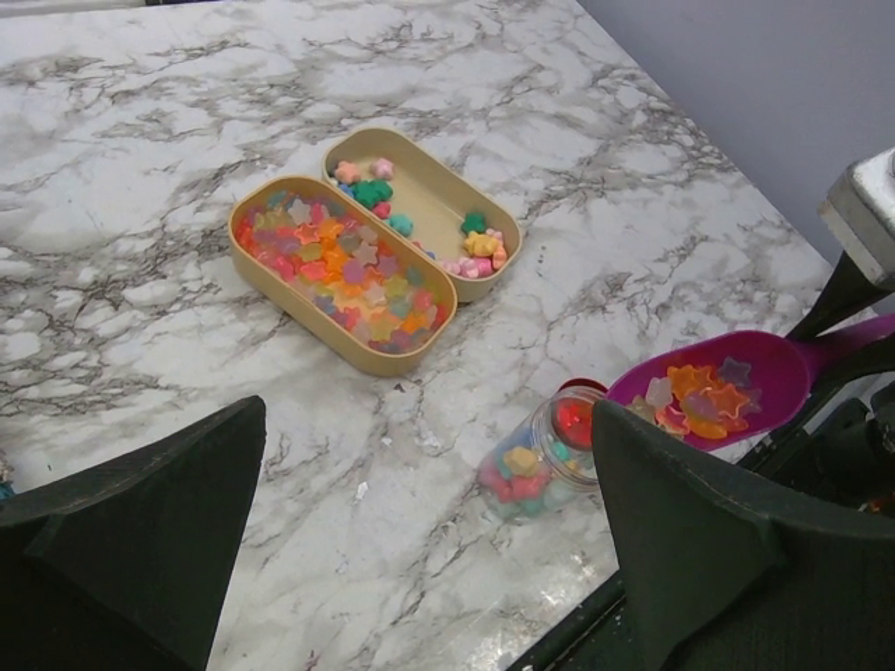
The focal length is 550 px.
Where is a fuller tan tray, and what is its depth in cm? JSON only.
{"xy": [381, 364], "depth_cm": 41.5}
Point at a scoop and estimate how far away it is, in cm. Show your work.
Location: (788, 366)
Opposite edges: (743, 331), (773, 428)
Size in pixels = √((773 - 743)² + (428 - 331)²) = 102 px
True size ≈ 5.6 cm
Distance = focal length · true size / size in pixels = 550 · 5.6 / 102 = 30.2 cm
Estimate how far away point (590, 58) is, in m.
0.77
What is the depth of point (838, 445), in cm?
49.9
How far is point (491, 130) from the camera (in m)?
0.63
